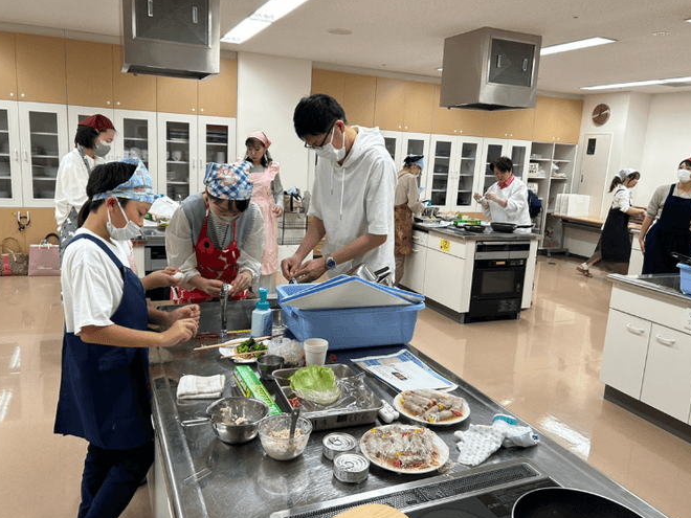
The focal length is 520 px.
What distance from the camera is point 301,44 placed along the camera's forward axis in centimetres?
612

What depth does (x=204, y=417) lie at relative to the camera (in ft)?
4.51

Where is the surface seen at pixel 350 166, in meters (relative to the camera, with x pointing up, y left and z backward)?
(0.42, -0.02, -2.36)

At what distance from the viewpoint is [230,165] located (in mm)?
2240

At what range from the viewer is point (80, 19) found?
544cm

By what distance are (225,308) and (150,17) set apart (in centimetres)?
207

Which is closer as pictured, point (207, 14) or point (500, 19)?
point (207, 14)

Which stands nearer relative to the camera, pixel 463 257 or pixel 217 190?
pixel 217 190

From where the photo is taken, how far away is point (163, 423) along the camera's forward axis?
1.34 m

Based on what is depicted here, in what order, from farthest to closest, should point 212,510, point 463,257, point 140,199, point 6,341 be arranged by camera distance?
1. point 463,257
2. point 6,341
3. point 140,199
4. point 212,510

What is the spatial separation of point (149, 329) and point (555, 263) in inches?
301

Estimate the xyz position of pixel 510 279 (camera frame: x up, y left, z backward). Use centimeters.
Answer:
(-21, -165, -523)

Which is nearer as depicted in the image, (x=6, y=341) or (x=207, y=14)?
(x=207, y=14)

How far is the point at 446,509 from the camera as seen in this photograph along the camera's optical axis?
3.38 ft

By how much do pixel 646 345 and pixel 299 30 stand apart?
4332mm

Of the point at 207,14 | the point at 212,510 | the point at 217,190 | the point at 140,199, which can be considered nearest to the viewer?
the point at 212,510

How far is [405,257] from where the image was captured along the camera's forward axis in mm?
5938

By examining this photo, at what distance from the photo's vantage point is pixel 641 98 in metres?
8.44

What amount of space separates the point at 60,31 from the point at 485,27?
4.71m

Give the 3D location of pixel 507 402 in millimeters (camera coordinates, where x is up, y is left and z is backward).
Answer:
(-944, -1065, -3430)

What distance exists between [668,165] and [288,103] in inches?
240

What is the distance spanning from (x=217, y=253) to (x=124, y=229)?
0.80 m

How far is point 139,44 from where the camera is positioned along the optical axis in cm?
310
